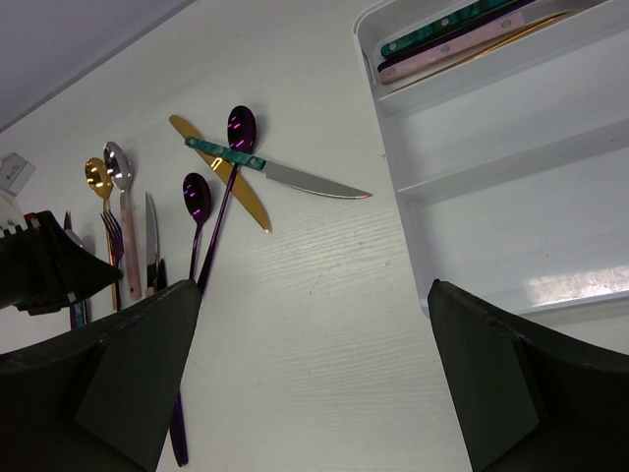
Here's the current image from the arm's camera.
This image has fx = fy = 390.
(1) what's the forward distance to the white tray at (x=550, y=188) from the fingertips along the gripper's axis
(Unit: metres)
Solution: 0.120 m
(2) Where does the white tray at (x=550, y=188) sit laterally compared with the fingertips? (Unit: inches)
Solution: 6.6 in to the right
